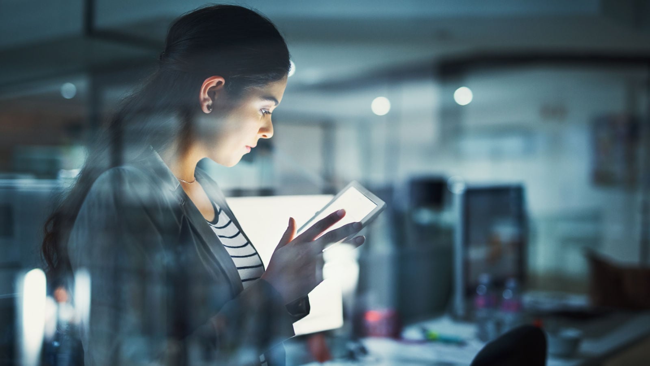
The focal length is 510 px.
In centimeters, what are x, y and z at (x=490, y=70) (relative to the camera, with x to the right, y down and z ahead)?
(151, -102, 465)

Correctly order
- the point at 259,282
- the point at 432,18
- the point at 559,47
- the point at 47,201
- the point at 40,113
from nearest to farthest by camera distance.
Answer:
the point at 259,282
the point at 47,201
the point at 40,113
the point at 432,18
the point at 559,47

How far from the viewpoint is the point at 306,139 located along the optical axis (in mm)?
6340

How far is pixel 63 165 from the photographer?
1.21 meters

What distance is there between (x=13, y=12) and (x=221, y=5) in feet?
3.05

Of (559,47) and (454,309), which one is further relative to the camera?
(559,47)

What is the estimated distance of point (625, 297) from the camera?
275 centimetres

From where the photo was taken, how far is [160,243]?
0.66 m

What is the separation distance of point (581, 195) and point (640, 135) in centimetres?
77

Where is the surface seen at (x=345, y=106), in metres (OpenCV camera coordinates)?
(0.26, -0.95, 6.40)

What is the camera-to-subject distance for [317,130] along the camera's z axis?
673 centimetres

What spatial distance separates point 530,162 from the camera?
5.36 m

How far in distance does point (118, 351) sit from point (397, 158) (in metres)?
5.77

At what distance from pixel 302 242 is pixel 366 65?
13.8ft

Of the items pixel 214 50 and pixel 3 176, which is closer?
pixel 214 50

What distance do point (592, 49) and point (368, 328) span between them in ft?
11.7

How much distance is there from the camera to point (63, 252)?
0.71 metres

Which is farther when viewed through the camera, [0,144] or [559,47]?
[559,47]

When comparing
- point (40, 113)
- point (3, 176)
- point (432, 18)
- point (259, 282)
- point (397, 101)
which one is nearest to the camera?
point (259, 282)

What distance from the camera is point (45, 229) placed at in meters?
0.80

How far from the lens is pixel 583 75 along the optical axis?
4594 mm

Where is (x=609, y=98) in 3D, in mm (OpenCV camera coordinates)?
(2573, -765, 4629)

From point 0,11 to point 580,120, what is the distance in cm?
487
